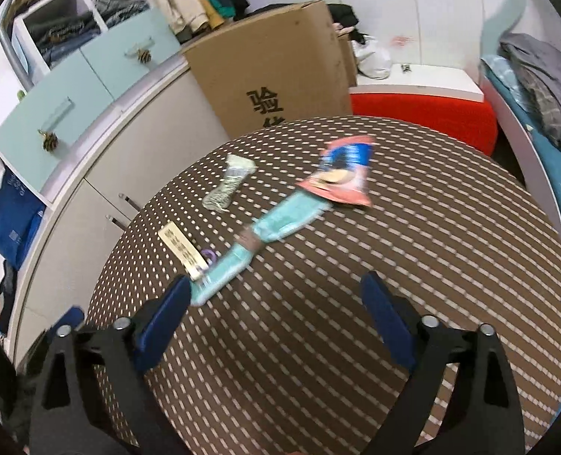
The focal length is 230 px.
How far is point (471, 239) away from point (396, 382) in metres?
0.12

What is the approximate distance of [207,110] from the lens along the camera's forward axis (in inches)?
30.05

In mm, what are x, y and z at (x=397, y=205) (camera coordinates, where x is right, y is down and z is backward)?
(99, -17, -177)

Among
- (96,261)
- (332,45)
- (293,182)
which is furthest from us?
(332,45)

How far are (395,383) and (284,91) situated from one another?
736mm

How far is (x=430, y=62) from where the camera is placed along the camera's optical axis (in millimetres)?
791

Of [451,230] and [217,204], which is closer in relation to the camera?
[451,230]

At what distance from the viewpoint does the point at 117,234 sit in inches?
21.43

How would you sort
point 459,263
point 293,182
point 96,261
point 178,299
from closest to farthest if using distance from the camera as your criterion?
1. point 178,299
2. point 459,263
3. point 293,182
4. point 96,261

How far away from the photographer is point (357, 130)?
0.23m

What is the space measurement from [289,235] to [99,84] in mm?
744

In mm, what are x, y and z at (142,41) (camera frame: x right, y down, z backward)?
(-481, -640, -486)

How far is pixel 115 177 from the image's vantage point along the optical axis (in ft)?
1.68

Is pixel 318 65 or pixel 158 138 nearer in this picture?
pixel 318 65

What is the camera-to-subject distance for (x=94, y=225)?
0.48 meters

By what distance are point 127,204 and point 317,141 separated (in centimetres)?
58.3

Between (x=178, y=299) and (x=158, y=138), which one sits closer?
(x=178, y=299)

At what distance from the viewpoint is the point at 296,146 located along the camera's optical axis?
25.6 centimetres

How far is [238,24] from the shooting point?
472 millimetres

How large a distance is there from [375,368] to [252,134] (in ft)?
1.00

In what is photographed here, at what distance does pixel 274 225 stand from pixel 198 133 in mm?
710

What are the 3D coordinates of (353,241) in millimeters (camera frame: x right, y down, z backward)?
(58, 12, -179)

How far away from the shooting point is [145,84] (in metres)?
0.58
